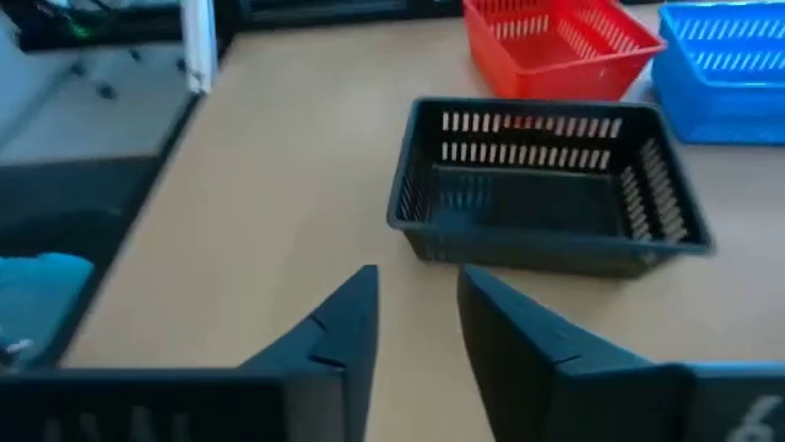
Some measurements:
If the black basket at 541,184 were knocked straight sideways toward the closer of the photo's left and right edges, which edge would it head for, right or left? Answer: right
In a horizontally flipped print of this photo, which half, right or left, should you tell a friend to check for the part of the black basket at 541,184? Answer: left
